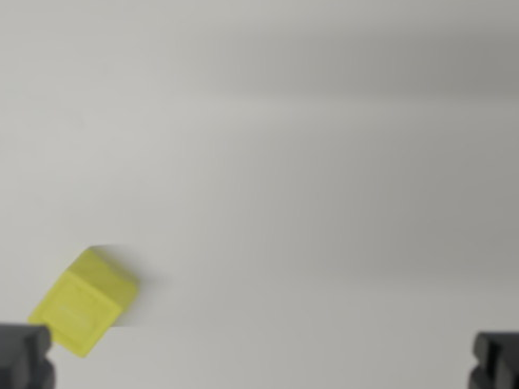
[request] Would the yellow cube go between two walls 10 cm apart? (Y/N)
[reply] Y
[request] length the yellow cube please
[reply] About 8.3 cm
